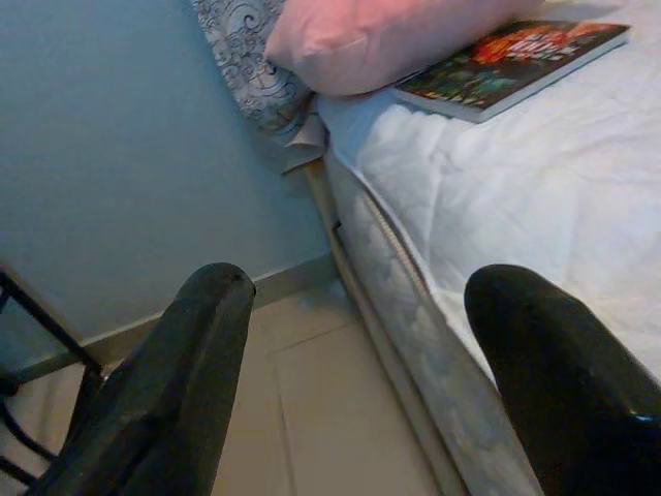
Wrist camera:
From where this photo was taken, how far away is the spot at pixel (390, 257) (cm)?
40.7 cm
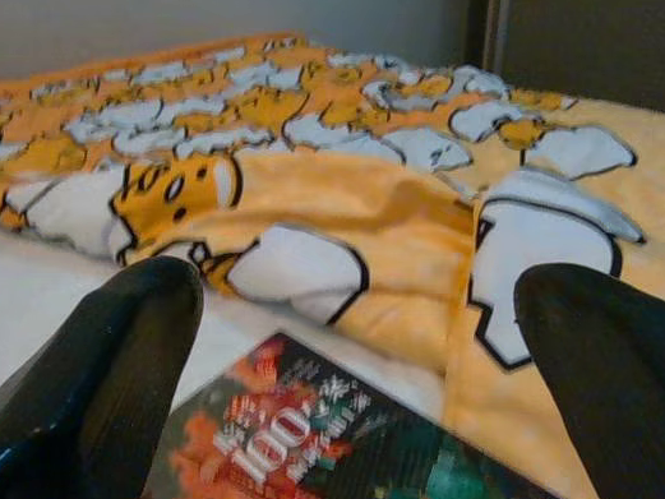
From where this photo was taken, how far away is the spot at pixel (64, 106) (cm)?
86.1 cm
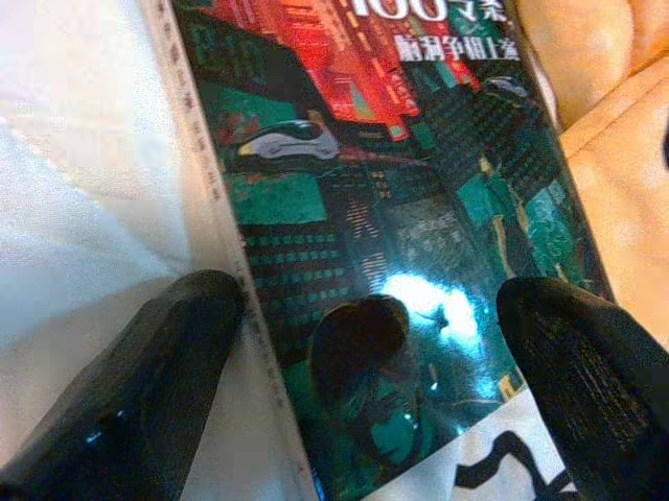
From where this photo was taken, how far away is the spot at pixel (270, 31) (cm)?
10.4 cm
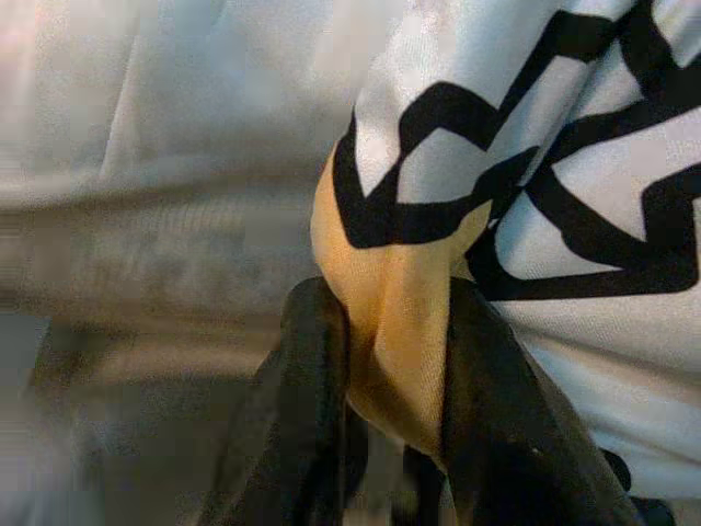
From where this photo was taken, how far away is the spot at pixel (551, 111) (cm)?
7.7 cm
